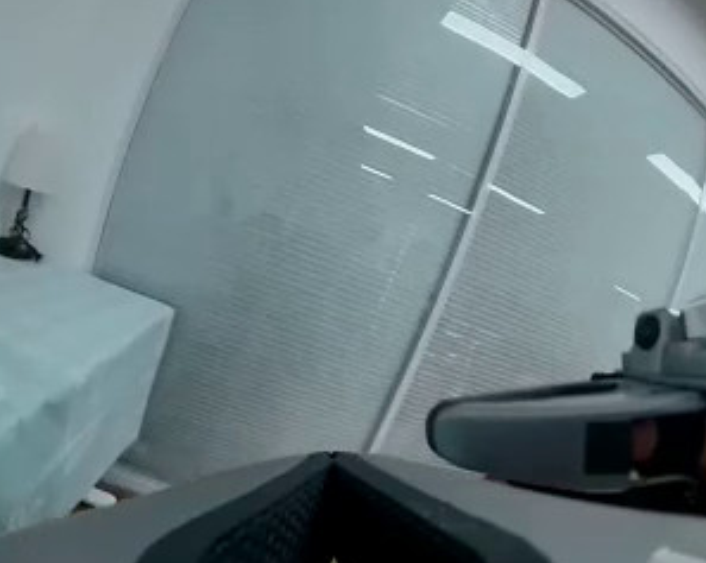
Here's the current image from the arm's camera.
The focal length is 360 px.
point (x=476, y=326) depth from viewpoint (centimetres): 118
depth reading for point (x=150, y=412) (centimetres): 107
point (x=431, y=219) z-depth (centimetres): 111
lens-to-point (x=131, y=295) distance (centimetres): 95
